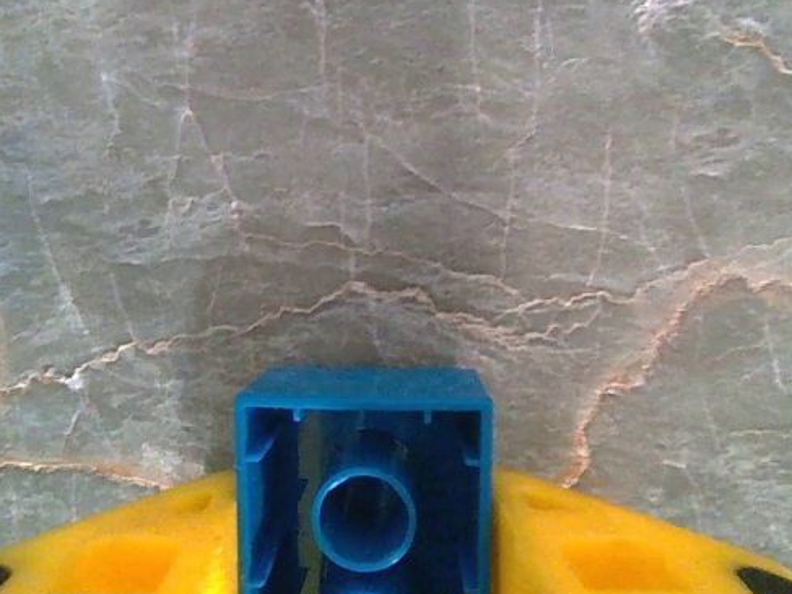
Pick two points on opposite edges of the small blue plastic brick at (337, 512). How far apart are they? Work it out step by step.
Real size ≈ 3.1 cm
Edges: (239, 512), (490, 512)
Size in the image = 490 − 239 = 251 px
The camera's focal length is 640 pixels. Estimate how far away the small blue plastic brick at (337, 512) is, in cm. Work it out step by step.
Depth = focal length × real size ÷ size in the image = 640 × 3.1 ÷ 251 = 7.9 cm
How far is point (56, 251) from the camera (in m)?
0.104
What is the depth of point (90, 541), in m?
0.070
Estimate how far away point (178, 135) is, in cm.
10.2
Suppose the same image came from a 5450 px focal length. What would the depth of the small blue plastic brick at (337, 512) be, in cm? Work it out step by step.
Depth = focal length × real size ÷ size in the image = 5450 × 3.1 ÷ 251 = 67.3 cm
